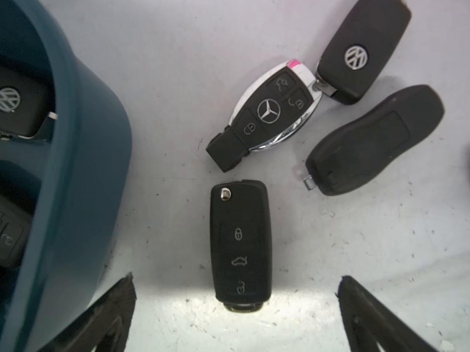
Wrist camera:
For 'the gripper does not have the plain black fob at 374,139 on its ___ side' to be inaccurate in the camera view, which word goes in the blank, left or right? Right.
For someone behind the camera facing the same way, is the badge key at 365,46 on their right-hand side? Yes.
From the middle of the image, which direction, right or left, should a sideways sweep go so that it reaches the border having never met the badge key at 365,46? Left.
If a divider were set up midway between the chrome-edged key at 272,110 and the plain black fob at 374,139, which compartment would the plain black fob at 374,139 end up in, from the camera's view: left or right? Right.
